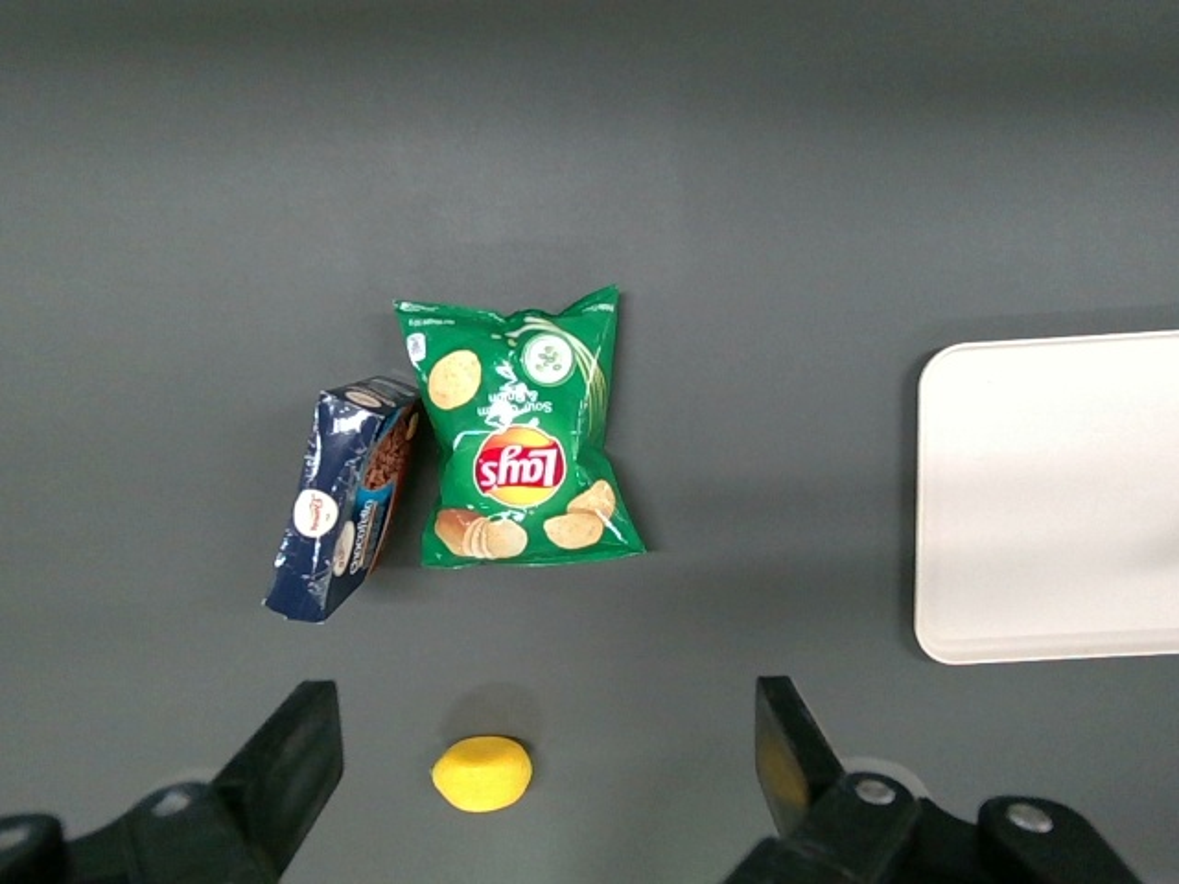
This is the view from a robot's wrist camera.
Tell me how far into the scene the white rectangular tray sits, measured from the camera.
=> 21.6in.
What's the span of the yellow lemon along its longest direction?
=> 3.1in.
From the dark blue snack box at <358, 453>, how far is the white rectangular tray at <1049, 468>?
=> 20.0in.
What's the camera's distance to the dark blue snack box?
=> 17.6in.
